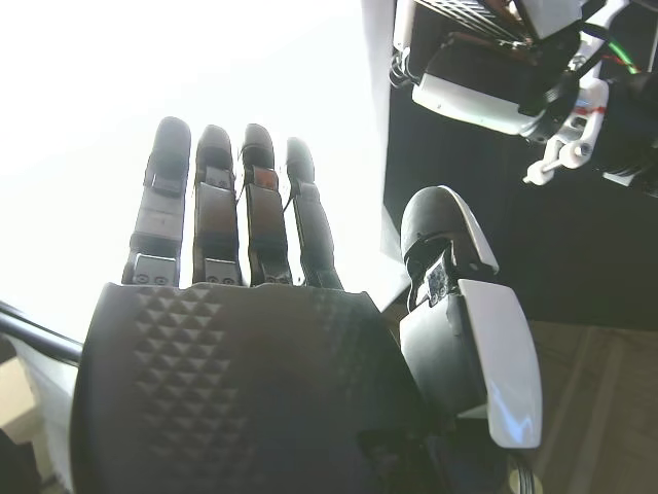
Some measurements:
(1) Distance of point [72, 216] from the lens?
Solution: It's about 32.4 cm away.
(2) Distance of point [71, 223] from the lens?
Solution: It's about 32.7 cm away.
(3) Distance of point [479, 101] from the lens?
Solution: It's about 18.9 cm away.
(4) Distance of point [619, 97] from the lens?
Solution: It's about 19.3 cm away.
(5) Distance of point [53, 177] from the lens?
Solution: It's about 29.7 cm away.
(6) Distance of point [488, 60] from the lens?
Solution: It's about 18.1 cm away.
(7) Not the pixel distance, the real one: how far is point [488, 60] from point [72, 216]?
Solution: Around 38.8 cm.
